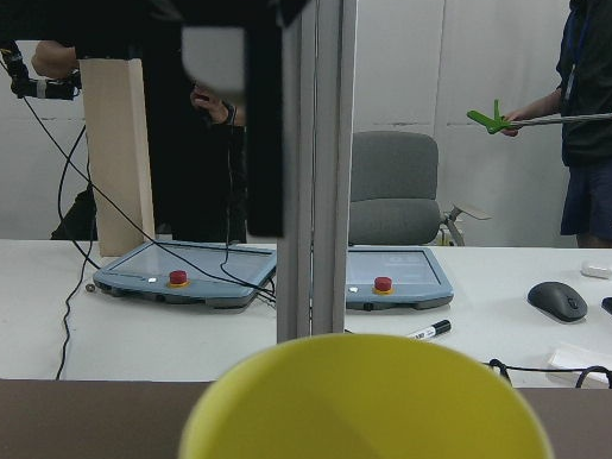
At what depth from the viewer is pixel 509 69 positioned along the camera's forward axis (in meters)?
2.32

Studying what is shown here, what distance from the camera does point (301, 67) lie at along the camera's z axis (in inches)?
17.13

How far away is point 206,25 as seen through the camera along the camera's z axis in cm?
25.3

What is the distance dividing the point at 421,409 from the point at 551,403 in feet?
1.39

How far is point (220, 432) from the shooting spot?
0.477ft

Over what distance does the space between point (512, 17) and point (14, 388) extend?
2298mm

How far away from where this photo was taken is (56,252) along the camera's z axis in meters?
1.18

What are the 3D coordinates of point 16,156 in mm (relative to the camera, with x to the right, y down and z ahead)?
(-1248, -315, 2394)

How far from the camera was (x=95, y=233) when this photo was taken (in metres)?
1.31

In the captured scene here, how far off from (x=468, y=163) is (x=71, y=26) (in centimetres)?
183.2

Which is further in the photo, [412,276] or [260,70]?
[412,276]

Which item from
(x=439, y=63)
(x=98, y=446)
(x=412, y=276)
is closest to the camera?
(x=98, y=446)

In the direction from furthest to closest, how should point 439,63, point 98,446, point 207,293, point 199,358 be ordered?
1. point 439,63
2. point 207,293
3. point 199,358
4. point 98,446

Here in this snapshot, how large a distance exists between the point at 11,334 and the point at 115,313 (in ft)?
0.51

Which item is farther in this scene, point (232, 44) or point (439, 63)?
point (439, 63)

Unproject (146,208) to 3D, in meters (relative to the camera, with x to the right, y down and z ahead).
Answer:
(-0.338, -0.044, 1.181)

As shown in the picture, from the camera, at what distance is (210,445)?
0.14 m

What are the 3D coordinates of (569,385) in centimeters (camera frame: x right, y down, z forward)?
(34.7, 20.6, 72.4)

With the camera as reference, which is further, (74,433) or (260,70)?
(74,433)

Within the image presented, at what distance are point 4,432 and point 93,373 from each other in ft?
0.92

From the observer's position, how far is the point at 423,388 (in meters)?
0.17

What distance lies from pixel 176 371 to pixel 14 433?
0.978 feet

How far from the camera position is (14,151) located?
94.03 inches
